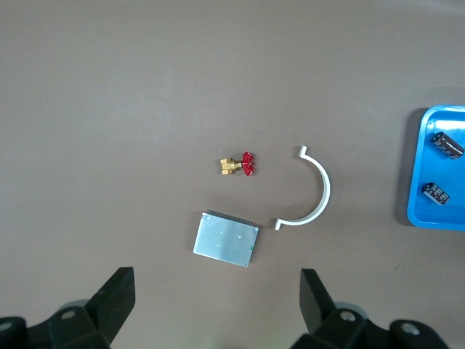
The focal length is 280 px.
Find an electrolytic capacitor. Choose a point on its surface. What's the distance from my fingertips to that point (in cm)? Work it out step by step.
Where the fingertips would meet: at (217, 284), depth: about 16.4 cm
Electrolytic capacitor: at (430, 189), depth: about 60.3 cm
Ahead = object depth - fingertip depth = 60.3 - 16.4 = 43.9 cm
Right of the fingertips: about 43.3 cm
Down from the fingertips: about -3.7 cm
Total distance = sqrt(ahead^2 + right^2 + down^2) = sqrt(43.9^2 + 43.3^2 + (-3.7)^2) = 61.8 cm
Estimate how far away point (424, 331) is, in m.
0.094
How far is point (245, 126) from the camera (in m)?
0.636
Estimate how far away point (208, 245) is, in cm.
64.1
